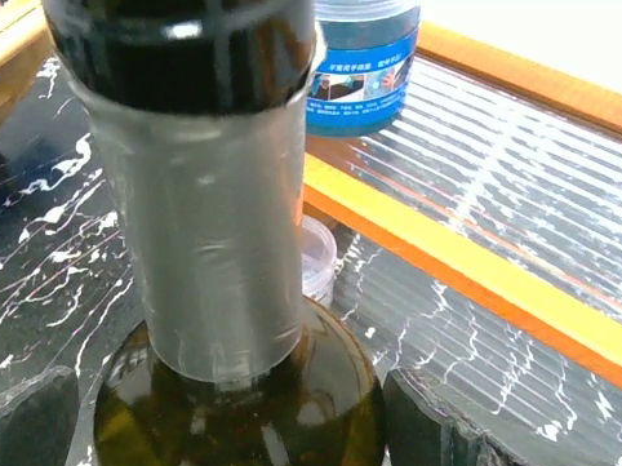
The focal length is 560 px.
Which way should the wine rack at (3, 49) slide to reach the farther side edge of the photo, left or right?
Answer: Right
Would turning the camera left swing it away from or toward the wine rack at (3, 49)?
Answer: Toward
